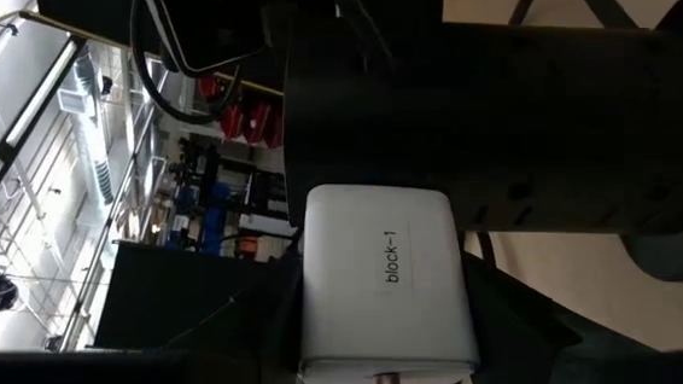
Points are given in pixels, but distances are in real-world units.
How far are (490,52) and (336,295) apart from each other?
7.8 centimetres

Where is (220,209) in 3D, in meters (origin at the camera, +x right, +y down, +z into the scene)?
(-1.052, 0.153, 3.378)

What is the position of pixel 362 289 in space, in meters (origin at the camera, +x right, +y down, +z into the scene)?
(0.005, 0.021, 0.084)

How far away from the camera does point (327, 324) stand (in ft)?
0.26

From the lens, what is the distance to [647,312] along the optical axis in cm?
16.6

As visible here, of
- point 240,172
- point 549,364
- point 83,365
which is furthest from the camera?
point 240,172

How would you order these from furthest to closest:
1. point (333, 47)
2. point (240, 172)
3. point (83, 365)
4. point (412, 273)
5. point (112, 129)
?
point (112, 129) → point (240, 172) → point (333, 47) → point (412, 273) → point (83, 365)

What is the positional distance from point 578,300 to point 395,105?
0.16 metres

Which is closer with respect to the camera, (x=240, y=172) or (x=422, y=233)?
(x=422, y=233)

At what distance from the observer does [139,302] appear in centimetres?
292.7

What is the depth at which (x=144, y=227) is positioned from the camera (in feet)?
15.58

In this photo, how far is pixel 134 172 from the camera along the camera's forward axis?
4.82 meters

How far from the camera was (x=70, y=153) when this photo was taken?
4.25 meters

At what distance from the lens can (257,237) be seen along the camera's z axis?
372.8 centimetres

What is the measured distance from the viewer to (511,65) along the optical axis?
0.351 feet

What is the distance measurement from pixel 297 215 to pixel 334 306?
0.04 m

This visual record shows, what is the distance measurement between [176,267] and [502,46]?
3428 millimetres

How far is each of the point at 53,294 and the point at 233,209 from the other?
2600 millimetres

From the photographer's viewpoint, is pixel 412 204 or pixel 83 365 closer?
pixel 83 365

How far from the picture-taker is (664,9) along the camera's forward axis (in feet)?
0.62

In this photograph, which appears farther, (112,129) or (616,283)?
(112,129)

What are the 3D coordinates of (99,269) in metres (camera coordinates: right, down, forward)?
(-2.854, 0.918, 4.525)

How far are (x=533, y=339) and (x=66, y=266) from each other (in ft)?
17.89
